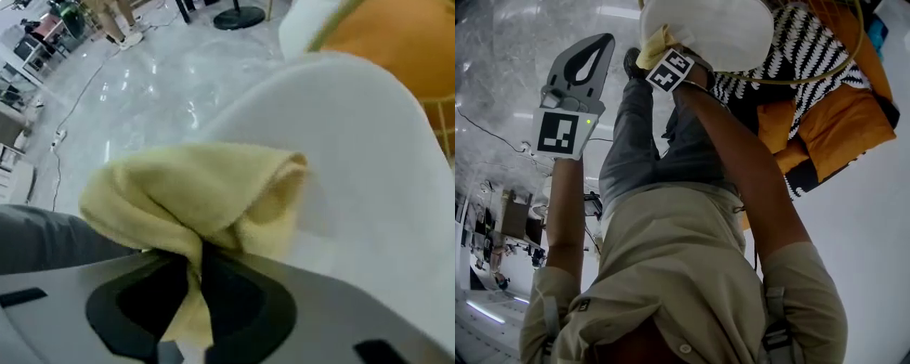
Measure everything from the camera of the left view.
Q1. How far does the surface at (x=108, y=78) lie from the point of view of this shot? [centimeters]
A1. 99.5 centimeters.

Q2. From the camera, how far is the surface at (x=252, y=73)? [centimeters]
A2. 75.0 centimeters.

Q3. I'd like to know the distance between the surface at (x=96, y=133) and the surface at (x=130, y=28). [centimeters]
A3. 130.0 centimeters.

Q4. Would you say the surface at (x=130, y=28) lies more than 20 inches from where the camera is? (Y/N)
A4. Y.

